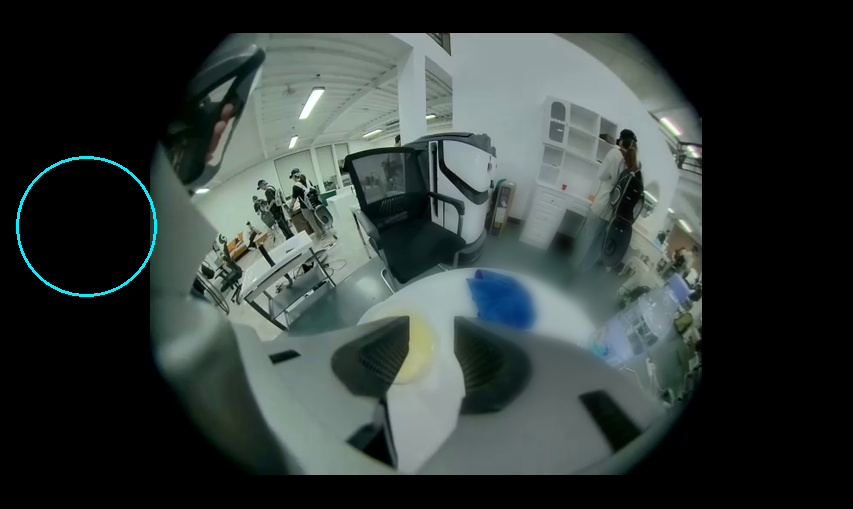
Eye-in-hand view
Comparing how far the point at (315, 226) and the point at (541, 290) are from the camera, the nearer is the point at (541, 290).
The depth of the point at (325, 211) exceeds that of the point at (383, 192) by 48.9 in.
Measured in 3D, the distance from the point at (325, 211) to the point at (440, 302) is 109.6 in.
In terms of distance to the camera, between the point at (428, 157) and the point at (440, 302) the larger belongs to the point at (428, 157).
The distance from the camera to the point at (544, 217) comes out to 46.1 in.
